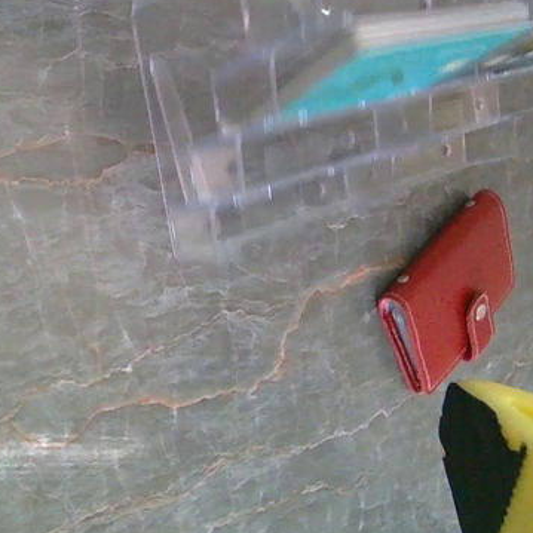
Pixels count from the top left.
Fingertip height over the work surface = 12.7 cm
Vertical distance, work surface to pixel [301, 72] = 7.7 cm
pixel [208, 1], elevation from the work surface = 0.0 cm
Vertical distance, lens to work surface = 20.1 cm
